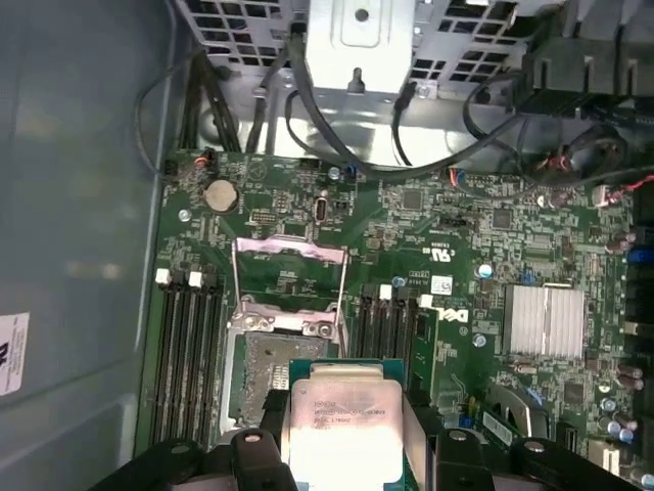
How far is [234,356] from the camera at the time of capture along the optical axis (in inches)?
10.02

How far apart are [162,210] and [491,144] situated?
0.735 feet

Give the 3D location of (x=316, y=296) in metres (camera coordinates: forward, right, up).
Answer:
(0.258, -0.005, -0.029)

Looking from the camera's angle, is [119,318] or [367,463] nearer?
[367,463]

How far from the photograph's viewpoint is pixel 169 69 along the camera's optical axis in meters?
0.25

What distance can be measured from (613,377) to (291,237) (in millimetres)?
220

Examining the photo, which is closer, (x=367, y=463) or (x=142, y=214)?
(x=367, y=463)

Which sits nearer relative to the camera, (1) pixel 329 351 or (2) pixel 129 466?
(2) pixel 129 466

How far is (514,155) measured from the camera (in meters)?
0.26

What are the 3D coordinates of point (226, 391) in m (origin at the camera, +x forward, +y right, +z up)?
(0.254, -0.062, -0.088)

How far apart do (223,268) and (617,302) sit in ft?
0.83

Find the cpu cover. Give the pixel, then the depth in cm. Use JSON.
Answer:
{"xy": [289, 274], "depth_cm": 26.0}

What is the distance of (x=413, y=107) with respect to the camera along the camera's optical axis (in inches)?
10.96

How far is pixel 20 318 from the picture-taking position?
154mm

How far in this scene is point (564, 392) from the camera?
0.25 metres

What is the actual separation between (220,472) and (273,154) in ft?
0.66

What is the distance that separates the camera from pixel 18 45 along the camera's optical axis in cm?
13.5

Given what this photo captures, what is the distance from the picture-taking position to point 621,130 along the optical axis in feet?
0.81

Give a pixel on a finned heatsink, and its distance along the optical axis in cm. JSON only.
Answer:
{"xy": [541, 319], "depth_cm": 24.5}
